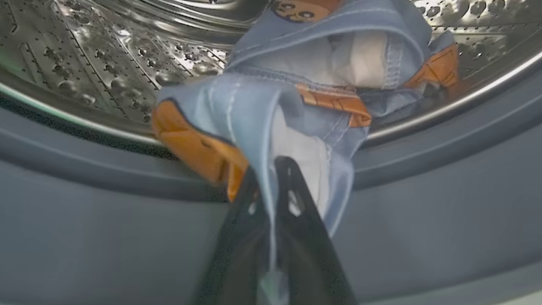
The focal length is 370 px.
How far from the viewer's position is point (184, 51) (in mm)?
389

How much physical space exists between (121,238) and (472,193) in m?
0.132

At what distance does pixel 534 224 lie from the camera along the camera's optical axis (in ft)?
0.407

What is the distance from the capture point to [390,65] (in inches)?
6.39

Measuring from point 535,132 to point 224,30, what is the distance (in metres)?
0.339

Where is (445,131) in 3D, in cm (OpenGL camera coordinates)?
(8.1, 1.0, -16.8)

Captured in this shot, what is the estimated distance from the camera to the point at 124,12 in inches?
14.79

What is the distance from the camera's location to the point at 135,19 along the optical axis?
14.99 inches

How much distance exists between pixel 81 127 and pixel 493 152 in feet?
0.569

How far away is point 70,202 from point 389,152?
0.437 ft

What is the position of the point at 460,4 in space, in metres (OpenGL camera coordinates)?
(0.174, 0.135, -0.320)

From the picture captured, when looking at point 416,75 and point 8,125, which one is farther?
point 416,75

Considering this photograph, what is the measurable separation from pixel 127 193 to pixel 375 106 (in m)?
0.116

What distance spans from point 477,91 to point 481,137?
0.085 ft

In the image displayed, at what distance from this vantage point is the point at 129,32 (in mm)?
372

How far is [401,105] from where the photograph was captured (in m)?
0.176

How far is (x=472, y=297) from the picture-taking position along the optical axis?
121mm

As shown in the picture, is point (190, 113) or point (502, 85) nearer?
point (190, 113)

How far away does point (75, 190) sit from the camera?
142 mm

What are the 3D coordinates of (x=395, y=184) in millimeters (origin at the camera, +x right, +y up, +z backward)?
(54, -14, -163)

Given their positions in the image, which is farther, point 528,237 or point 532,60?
point 532,60
